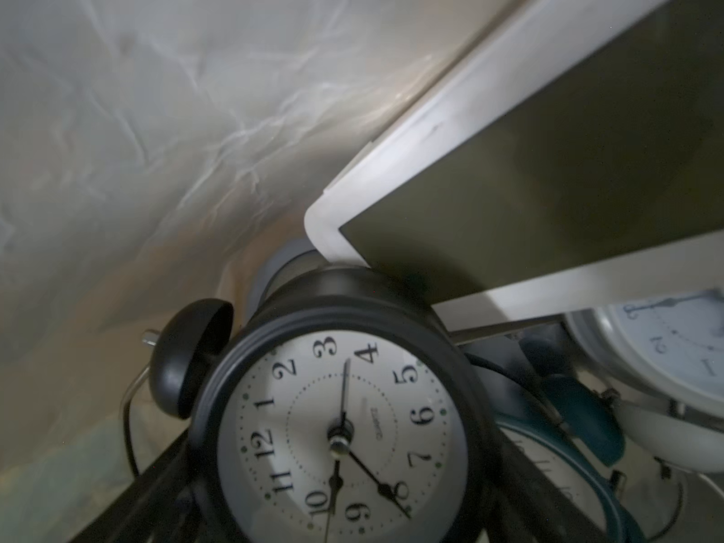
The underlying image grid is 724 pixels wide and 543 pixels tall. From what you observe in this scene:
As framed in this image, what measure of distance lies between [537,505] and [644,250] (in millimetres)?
63

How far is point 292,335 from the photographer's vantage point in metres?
0.084

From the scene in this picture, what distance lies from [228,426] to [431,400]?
0.194 feet

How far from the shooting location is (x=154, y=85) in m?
0.057

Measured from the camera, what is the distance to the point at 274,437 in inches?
3.61

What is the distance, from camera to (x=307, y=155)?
10.2 cm

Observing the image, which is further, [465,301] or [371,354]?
[465,301]

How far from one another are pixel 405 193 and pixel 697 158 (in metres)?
0.061

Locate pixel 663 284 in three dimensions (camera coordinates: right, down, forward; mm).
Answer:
(78, 3, 85)

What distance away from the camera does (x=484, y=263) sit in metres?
0.100

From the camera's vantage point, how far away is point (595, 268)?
89 mm

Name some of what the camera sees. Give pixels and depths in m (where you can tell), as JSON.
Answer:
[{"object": "teal clock", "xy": [574, 423], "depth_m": 0.130}, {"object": "black twin-bell alarm clock", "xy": [340, 423], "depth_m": 0.092}, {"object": "white round clock", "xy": [706, 347]}, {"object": "white digital clock", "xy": [574, 164], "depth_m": 0.074}]

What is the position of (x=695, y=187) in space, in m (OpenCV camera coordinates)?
(0.070, -0.017, 0.069)

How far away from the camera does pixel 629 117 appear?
2.56 inches

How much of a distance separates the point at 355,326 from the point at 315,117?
56mm

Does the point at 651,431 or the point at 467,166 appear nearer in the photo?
the point at 467,166

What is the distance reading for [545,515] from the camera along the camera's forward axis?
0.066 meters

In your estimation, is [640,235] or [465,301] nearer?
[640,235]
